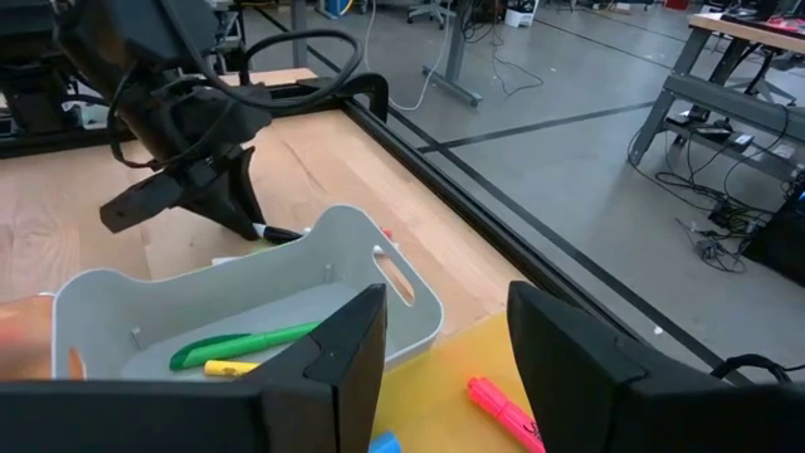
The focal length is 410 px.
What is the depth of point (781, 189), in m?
2.30
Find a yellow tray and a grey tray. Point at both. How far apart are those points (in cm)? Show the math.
Yellow tray: pixel (439, 376), depth ≈ 26.0 cm
Grey tray: pixel (289, 283), depth ≈ 33.0 cm
Offset across the image ≈ 12.6 cm
Depth offset = 33.0 - 26.0 = 7.0 cm
Total distance = sqrt(offset across the image^2 + depth offset^2) = sqrt(12.6^2 + 7.0^2) = 14.4 cm
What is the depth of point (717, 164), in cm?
249.8
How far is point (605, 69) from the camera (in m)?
3.81
